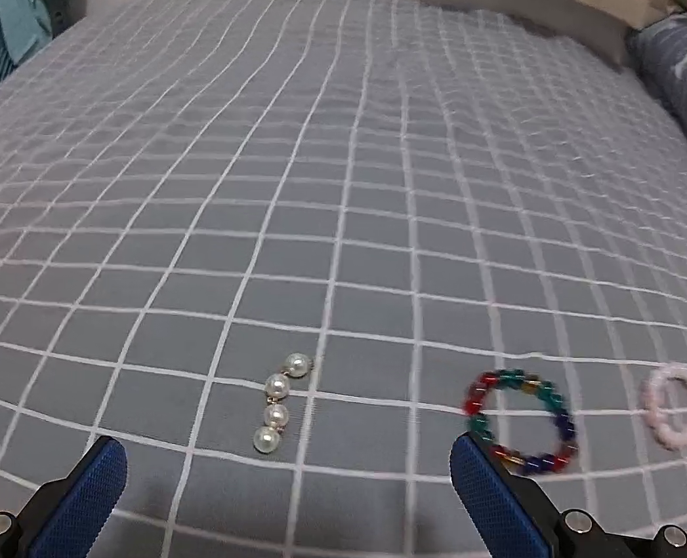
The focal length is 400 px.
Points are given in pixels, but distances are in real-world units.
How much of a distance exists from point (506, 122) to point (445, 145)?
14.9 cm

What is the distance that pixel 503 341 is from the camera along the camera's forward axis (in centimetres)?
22.3

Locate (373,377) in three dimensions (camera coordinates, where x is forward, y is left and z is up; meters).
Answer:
(0.197, -0.016, -0.048)

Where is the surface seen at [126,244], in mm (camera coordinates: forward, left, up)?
(249, 147, 27)

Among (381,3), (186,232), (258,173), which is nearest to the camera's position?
(186,232)

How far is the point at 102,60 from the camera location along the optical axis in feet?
1.82

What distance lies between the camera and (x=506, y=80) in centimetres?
58.7

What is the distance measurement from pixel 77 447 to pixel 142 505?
0.149ft

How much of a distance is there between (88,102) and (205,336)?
1.514 ft

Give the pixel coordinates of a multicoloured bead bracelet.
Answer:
(523, 420)

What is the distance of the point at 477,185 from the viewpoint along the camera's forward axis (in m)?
0.34

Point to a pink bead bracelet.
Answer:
(676, 414)

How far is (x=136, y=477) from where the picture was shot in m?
0.14

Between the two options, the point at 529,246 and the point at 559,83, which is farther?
the point at 559,83

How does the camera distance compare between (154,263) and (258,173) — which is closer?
(154,263)

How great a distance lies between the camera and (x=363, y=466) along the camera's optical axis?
16.3 centimetres

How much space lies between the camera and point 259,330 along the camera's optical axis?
20.8 cm

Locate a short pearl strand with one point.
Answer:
(277, 385)

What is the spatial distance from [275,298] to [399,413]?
0.09 m

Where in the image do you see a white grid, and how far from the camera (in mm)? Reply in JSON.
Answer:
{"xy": [357, 195], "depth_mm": 307}

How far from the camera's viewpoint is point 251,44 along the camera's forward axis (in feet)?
1.91
